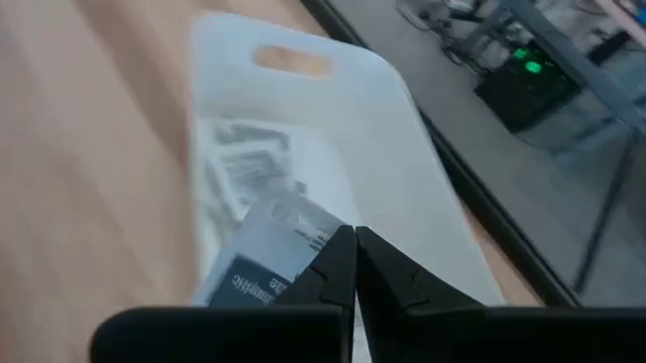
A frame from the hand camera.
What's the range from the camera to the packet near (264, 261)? Its depth is about 11.3 centimetres.
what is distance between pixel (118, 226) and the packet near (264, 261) About 11.7 centimetres.
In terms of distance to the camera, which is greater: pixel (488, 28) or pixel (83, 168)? Pixel (488, 28), I'd say.
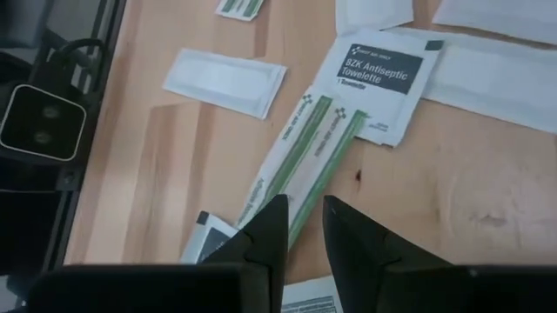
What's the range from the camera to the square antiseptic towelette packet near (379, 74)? Its depth is about 13.6 centimetres.
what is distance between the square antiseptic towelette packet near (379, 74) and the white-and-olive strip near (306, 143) About 4.8 centimetres.
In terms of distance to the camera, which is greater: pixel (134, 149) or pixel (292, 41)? Pixel (134, 149), I'd say.
